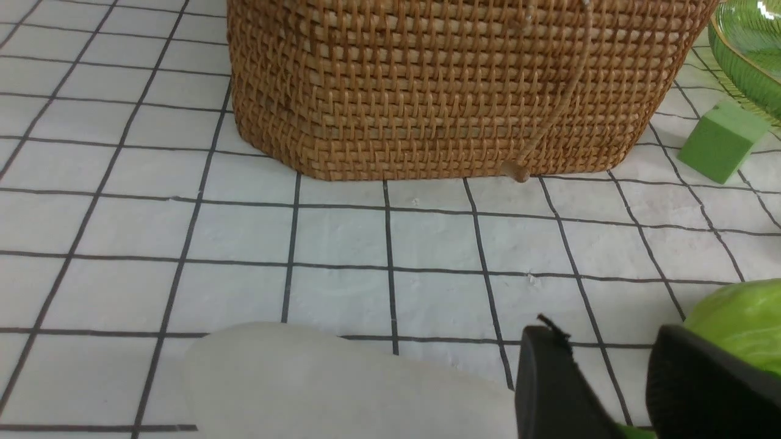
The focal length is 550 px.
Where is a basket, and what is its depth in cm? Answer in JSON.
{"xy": [451, 91], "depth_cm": 27.0}
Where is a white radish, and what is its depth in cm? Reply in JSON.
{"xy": [318, 385], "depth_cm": 21.7}
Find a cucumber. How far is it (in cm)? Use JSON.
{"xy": [741, 313], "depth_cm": 21.0}
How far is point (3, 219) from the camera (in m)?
0.25
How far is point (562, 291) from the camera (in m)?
0.27
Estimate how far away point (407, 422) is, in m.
0.21
